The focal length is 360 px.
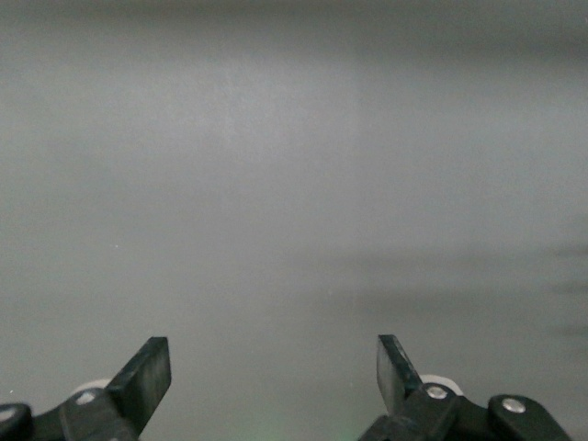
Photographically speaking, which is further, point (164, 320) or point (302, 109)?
point (164, 320)

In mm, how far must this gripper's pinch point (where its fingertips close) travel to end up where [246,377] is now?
544

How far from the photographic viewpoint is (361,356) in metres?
0.636

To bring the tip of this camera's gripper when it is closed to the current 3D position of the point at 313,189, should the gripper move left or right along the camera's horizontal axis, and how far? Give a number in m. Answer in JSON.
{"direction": "right", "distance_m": 0.038}

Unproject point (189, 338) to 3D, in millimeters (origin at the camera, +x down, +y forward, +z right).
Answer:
(209, 649, -196)

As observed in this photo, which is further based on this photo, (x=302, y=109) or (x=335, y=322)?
(x=335, y=322)

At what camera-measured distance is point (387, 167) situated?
58.4 centimetres

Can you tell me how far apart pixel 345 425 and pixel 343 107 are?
57.1cm

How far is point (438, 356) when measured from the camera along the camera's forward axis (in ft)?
2.057

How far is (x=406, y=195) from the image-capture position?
1.933 ft

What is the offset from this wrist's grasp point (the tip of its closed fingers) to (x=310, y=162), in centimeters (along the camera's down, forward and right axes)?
(-16.5, 42.5, 3.4)

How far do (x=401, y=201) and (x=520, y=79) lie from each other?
0.859ft

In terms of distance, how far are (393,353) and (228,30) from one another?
0.581m

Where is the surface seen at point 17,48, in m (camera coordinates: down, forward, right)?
(-0.293, 0.588, -0.463)

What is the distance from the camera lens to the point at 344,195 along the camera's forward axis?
595mm

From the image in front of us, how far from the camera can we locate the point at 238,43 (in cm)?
56.8

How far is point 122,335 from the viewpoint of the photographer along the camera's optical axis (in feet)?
2.152

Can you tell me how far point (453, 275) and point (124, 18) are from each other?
69.0 cm

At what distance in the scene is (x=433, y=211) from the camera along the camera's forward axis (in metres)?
0.591

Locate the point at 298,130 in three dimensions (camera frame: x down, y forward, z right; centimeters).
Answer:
(-15.5, 58.3, 0.2)

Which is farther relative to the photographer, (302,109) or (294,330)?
(294,330)

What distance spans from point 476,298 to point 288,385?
0.368 meters

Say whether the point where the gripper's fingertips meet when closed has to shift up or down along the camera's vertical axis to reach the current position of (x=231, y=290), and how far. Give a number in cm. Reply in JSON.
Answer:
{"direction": "down", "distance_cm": 5.5}

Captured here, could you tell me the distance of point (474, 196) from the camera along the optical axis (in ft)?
1.914

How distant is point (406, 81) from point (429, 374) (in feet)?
1.651
